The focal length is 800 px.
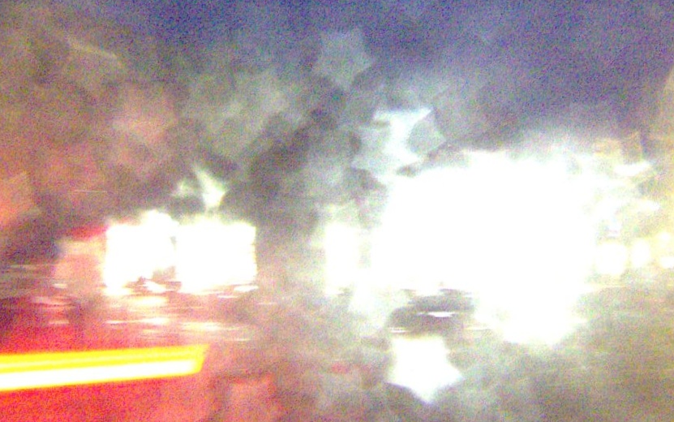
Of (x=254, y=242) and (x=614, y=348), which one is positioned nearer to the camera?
(x=614, y=348)

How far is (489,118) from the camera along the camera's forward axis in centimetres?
818

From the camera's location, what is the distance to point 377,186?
32.3m

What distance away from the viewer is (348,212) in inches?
1322

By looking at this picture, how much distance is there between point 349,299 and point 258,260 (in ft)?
73.8

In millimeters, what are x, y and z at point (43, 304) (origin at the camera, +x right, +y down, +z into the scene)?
(-1004, 307, 2714)

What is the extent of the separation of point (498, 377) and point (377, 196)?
25208 mm

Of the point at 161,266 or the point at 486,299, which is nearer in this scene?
the point at 161,266

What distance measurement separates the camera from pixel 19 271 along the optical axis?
2.80 metres

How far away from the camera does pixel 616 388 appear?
729 cm

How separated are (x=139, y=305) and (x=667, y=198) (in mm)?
50000

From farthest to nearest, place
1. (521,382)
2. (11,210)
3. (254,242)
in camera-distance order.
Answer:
(254,242)
(521,382)
(11,210)

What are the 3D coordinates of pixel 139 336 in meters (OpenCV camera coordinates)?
(-0.71, 0.43, 2.84)

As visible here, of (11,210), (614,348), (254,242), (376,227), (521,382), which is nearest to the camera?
(11,210)

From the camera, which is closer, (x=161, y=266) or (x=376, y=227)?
(x=161, y=266)

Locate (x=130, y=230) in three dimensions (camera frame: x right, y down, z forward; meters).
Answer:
(-0.75, 0.07, 2.87)

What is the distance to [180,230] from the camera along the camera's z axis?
65.6 m

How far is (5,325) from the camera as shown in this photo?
2.61 m

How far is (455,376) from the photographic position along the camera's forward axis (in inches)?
276

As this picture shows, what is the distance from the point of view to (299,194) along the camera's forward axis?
5507cm

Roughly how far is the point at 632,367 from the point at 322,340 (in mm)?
3362

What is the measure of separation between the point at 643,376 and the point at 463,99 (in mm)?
3234

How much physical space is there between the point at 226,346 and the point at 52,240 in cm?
73
